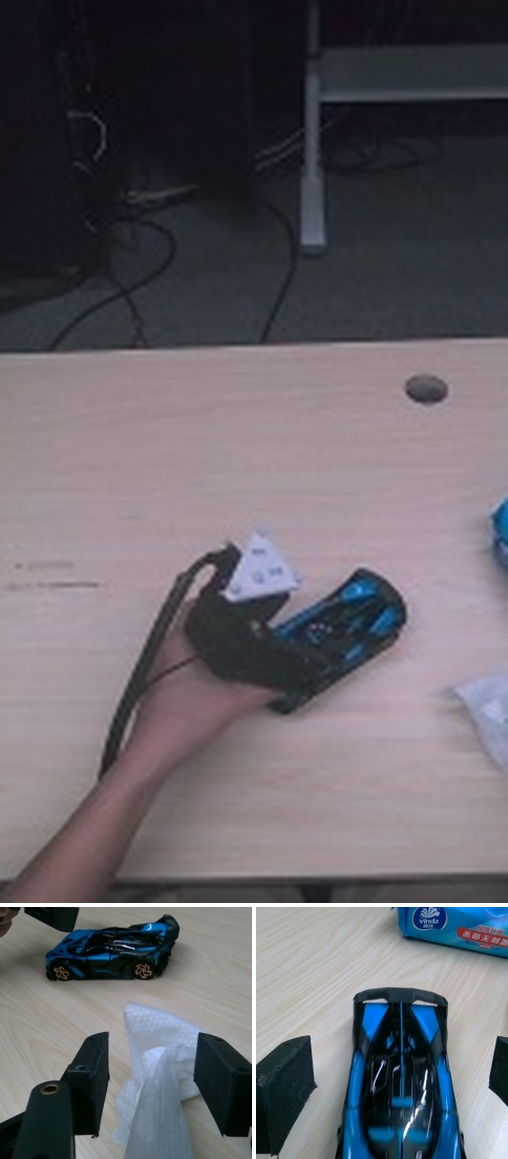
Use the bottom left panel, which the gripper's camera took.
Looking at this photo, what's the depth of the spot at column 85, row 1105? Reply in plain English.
It's 7.2 cm away.

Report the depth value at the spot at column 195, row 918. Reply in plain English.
Estimated at 28.8 cm.

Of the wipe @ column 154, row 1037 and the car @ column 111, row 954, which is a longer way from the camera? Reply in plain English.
I think the car.

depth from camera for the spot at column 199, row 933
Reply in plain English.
It's 26.3 cm away.

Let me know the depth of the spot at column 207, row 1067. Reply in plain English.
The spot at column 207, row 1067 sits about 8.5 cm away.

